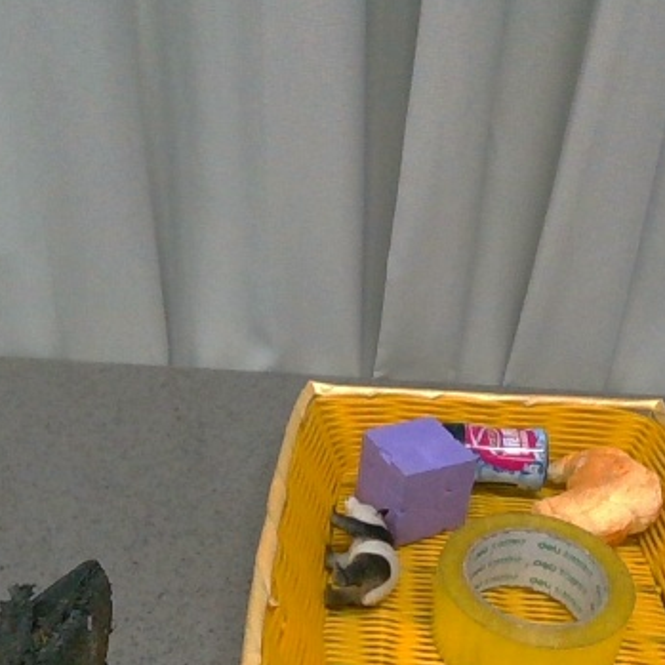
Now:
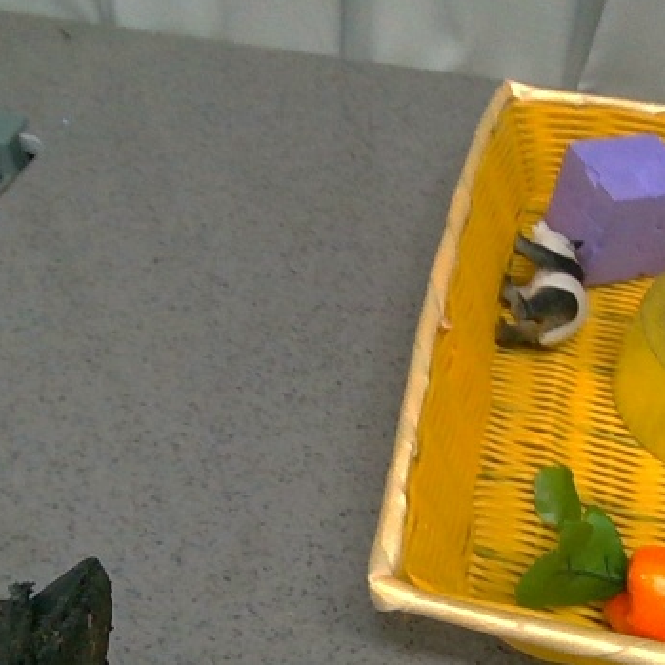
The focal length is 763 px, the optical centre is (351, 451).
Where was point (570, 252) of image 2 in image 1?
[379, 520]
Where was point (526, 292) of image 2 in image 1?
[345, 560]
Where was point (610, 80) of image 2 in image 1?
[398, 368]
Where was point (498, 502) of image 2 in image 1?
out of view
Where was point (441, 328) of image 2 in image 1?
[269, 606]
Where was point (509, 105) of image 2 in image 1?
[314, 401]
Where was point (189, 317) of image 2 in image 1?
hidden
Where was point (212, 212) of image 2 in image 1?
[56, 516]
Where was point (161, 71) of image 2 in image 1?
[3, 390]
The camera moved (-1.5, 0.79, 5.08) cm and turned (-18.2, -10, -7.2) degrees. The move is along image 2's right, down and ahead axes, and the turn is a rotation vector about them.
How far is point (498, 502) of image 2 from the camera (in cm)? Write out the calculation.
Same point in image 1: out of view, so can't triangulate
Depth: about 35.3 cm
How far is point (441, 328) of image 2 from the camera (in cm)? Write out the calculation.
Same point in image 1: (269, 606)
Lens distortion: small
Without the rotation = (269, 606) rotated by (18.2, 10, 7.2) degrees = (400, 358)
Disparity in x = 400 - 441 = -41 px
Pixels from centre = 400 - 351 = 49 px
Depth = (focal length * move right - pixels from centre * move ahead) / disparity = (763 * (-1.5) - 49 * 5.08) / (-41) = (-1144.5 - 248.92) / (-41) = -1393.42 / (-41) = 34.0 cm
